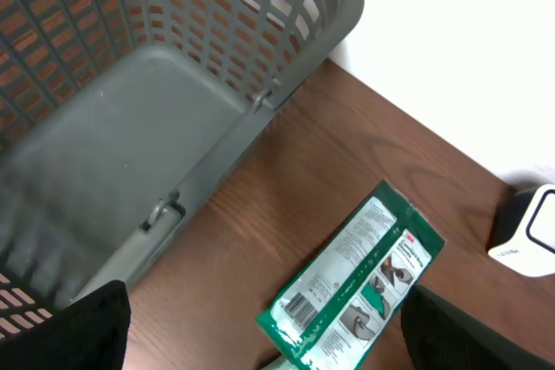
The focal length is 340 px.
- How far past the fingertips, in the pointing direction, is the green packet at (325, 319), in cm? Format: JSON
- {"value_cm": 23.5}
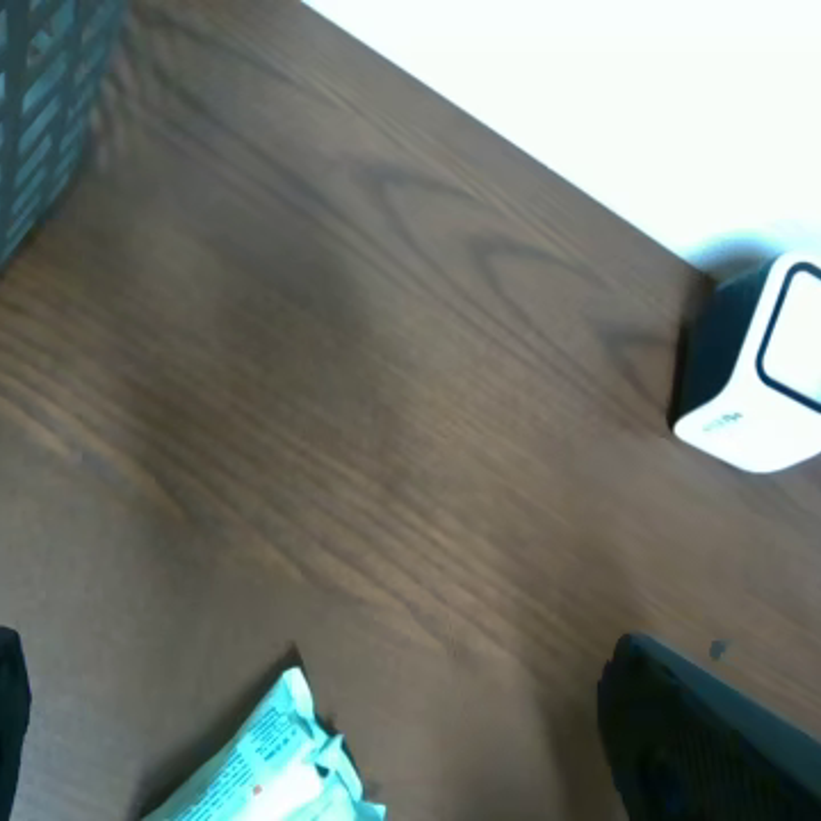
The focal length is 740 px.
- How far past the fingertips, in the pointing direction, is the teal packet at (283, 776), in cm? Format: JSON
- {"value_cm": 15.5}
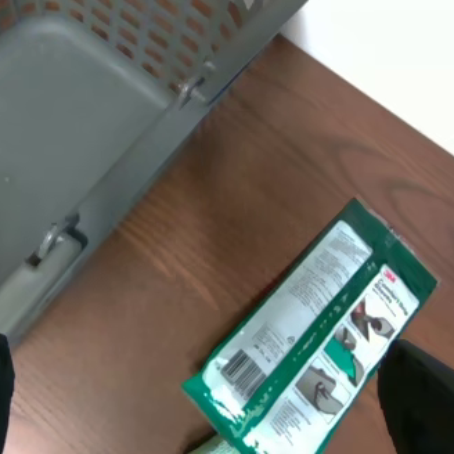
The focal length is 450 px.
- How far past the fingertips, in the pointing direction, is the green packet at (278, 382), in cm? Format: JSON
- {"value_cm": 23.7}
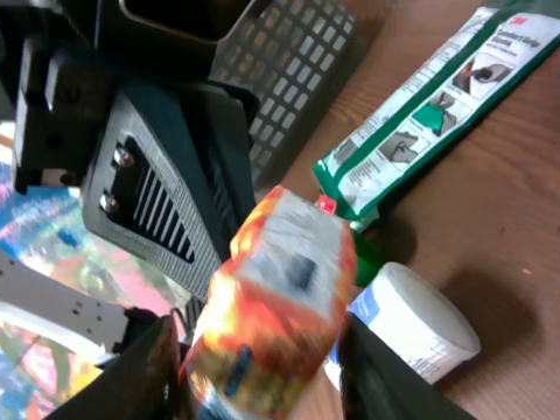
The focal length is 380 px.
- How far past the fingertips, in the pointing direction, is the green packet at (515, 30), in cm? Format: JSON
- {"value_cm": 31.5}
